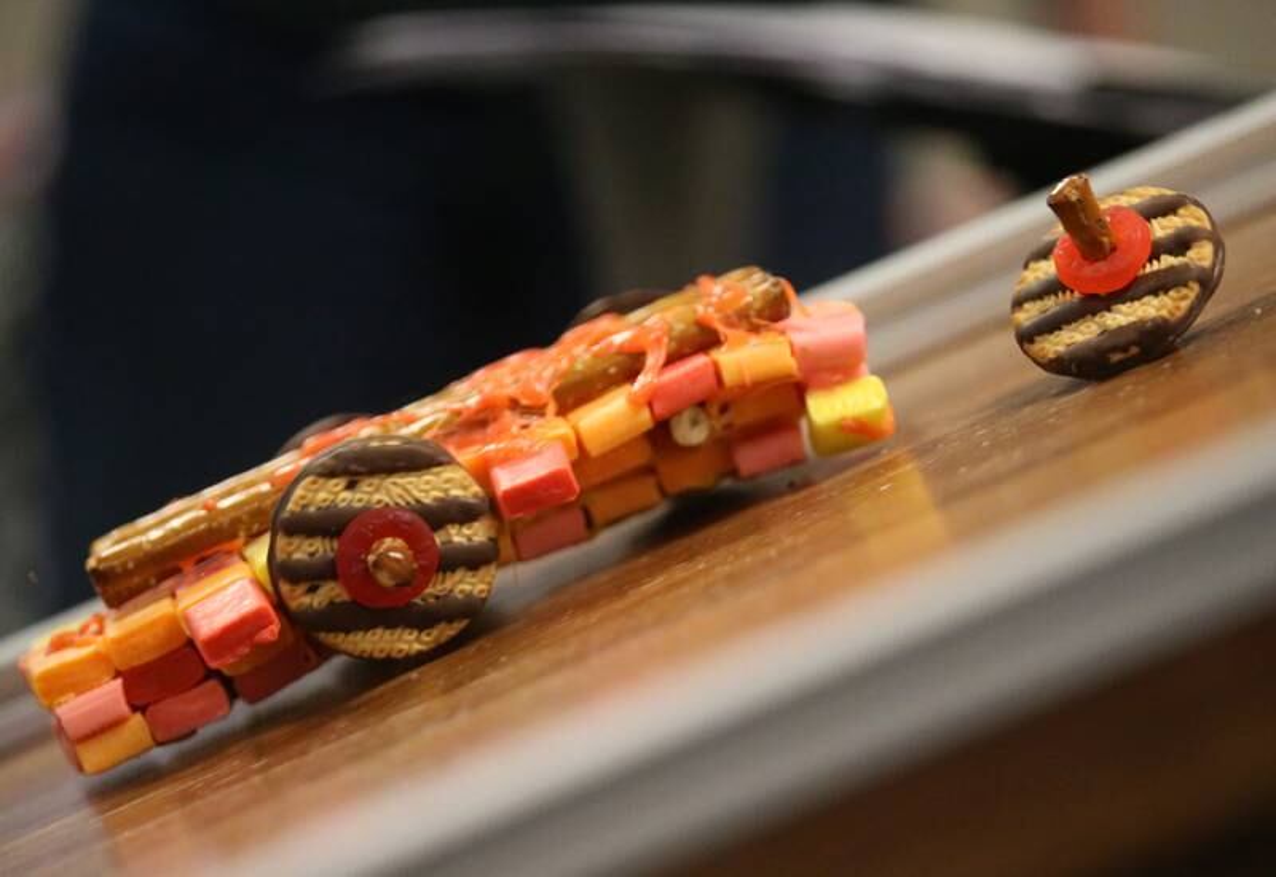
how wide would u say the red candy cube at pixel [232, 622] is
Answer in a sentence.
From the image, the width of the red candy cube at pixel [232, 622] is estimated at 21 mm.
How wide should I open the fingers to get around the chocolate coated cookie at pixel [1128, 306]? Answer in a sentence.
To fit around the chocolate coated cookie at pixel [1128, 306], the fingers should spread 56 mm.
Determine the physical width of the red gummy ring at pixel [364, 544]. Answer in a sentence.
The red gummy ring at pixel [364, 544] is roughly 26 mm across.
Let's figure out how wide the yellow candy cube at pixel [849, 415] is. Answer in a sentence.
The width across the yellow candy cube at pixel [849, 415] works out to 22 mm.
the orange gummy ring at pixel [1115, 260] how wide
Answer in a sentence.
Width-wise, the orange gummy ring at pixel [1115, 260] comes in at 25 mm.
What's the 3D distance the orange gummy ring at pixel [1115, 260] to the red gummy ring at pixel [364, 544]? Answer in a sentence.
Measured point to point, the orange gummy ring at pixel [1115, 260] and the red gummy ring at pixel [364, 544] are 198 mm apart.
